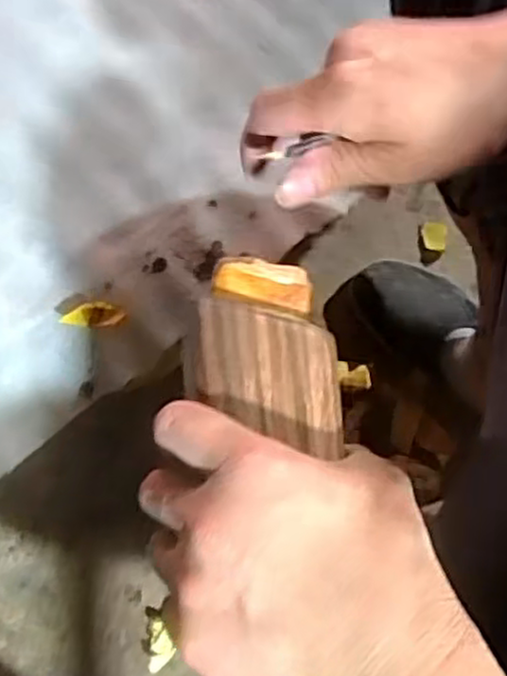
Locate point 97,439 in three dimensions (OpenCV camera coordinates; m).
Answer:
(-0.171, 0.109, 0.820)

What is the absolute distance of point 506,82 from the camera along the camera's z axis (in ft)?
0.960

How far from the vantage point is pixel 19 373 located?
2.083 ft

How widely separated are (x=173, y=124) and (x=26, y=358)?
0.877 feet

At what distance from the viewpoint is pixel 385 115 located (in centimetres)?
29.8

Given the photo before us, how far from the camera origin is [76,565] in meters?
0.757

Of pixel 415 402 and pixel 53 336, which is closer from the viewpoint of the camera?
pixel 53 336

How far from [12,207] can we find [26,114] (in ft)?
0.349

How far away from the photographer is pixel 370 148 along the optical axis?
314mm

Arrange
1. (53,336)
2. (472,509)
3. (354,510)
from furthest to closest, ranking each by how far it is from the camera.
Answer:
(53,336), (472,509), (354,510)

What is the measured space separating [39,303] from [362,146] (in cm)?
42.8

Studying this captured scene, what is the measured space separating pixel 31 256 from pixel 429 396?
0.416 meters

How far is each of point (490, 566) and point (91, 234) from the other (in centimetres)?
45.9

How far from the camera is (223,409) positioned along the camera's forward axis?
0.308 m

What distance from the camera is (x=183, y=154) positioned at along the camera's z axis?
27.26 inches

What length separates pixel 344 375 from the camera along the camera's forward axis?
0.771 meters

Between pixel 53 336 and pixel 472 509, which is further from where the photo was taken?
pixel 53 336

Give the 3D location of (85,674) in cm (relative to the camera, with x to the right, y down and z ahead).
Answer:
(-15.9, 31.9, 72.5)

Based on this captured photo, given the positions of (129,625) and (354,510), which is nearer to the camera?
(354,510)

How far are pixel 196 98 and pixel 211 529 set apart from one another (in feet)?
1.814

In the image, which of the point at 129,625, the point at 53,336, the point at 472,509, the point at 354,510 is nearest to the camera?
the point at 354,510

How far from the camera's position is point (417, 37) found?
309 mm

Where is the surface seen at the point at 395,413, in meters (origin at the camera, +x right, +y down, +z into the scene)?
(0.150, 0.077, 0.768)
